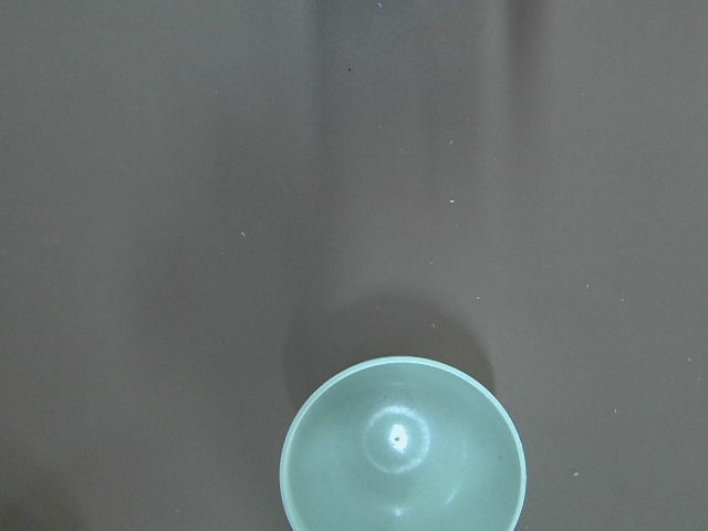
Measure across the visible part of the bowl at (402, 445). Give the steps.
Actual size ≈ 13.0 cm
Opposite edges: (284, 444), (520, 444)
Apparent size = 520 − 284 = 236 px
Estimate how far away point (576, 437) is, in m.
0.335
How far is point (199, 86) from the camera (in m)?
0.325
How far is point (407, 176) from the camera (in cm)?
32.6
